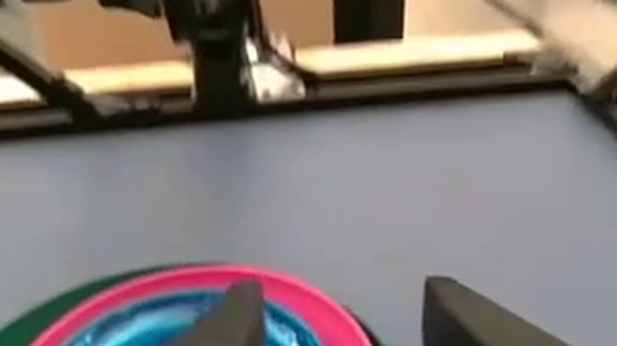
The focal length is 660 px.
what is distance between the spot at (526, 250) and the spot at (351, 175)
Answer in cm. 16.8cm
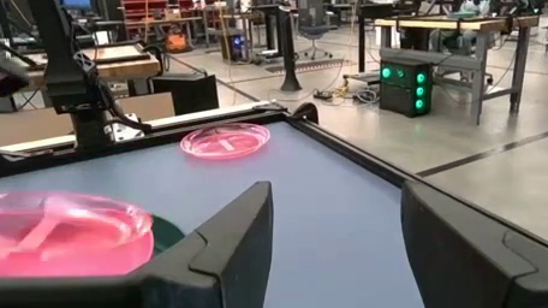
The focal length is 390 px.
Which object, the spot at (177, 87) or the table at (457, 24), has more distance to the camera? the table at (457, 24)
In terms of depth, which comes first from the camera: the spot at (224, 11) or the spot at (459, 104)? the spot at (459, 104)
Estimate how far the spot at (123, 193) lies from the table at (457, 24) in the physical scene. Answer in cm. 278.6cm
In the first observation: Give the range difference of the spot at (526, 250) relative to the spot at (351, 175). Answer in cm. -10.2cm
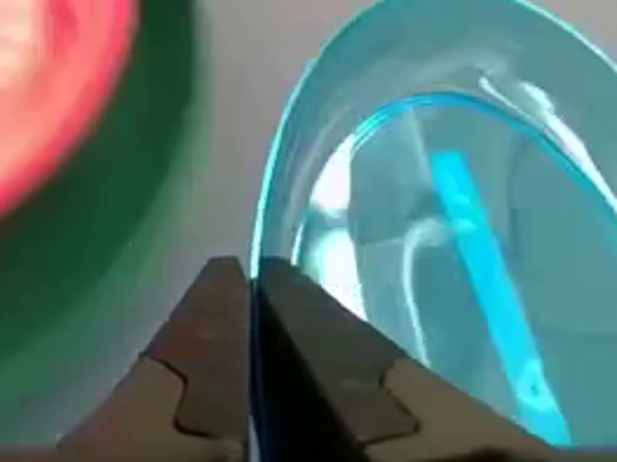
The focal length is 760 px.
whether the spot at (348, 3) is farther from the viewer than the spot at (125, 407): yes
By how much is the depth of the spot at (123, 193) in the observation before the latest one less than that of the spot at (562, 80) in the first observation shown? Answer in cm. 14.8cm
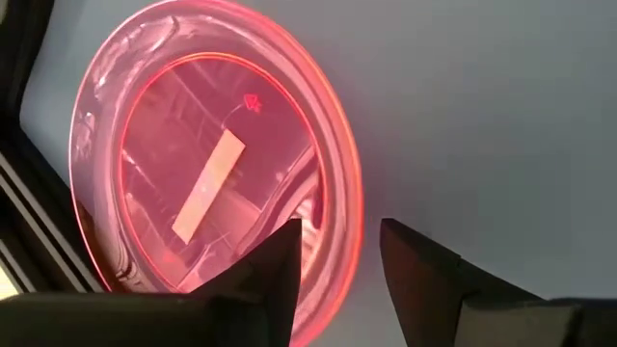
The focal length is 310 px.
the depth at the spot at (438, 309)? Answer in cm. 6.7cm
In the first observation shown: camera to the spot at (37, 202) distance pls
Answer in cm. 57.1cm
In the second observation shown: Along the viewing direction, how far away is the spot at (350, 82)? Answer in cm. 423.4cm
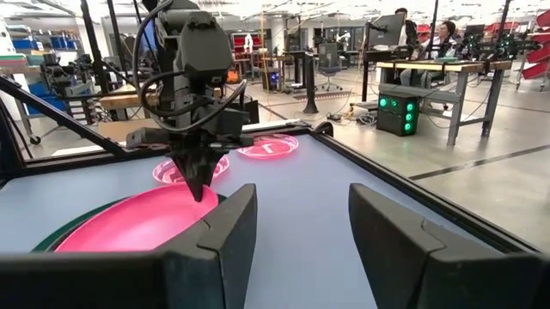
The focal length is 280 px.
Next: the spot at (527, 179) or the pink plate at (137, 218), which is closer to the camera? the pink plate at (137, 218)
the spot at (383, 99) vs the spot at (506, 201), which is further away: the spot at (383, 99)
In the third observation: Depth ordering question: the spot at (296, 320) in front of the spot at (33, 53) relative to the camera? yes
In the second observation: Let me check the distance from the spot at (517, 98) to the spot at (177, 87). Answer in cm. 287.2cm
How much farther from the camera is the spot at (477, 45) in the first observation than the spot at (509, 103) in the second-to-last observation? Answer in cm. 72.8cm
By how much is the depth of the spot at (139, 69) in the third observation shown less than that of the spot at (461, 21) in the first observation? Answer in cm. 310.9cm
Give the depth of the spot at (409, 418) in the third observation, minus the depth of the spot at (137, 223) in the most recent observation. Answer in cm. -32.3cm
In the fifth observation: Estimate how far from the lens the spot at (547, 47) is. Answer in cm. 408.5cm
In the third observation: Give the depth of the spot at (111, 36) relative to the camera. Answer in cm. 18.5cm
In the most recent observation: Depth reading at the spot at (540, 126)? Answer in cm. 324.4cm
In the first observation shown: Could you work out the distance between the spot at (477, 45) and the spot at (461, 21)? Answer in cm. 264.0cm
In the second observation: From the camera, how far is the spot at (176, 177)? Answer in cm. 60.5cm
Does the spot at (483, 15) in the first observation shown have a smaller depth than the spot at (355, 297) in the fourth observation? no
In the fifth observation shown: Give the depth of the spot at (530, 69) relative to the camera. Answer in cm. 434.5cm
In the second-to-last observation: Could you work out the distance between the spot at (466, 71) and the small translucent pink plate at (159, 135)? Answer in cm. 13.5cm
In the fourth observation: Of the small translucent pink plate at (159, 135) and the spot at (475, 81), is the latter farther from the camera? no
